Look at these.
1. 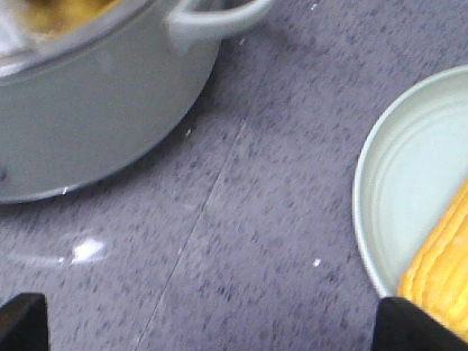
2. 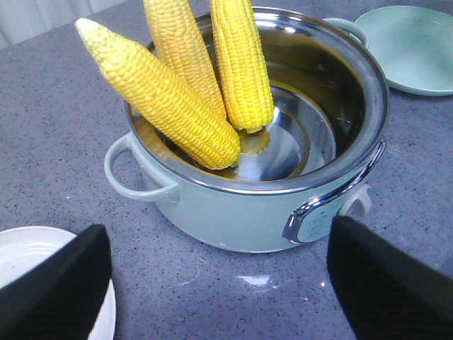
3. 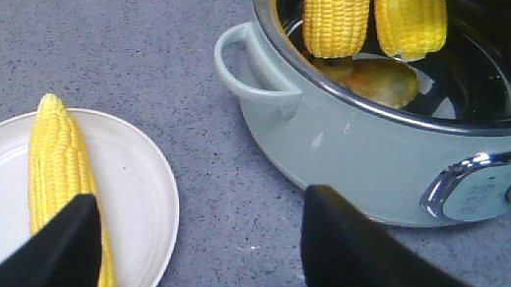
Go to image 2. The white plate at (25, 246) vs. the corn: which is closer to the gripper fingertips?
corn
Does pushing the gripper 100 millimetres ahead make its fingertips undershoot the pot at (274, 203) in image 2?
yes
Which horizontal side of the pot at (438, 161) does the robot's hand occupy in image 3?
left
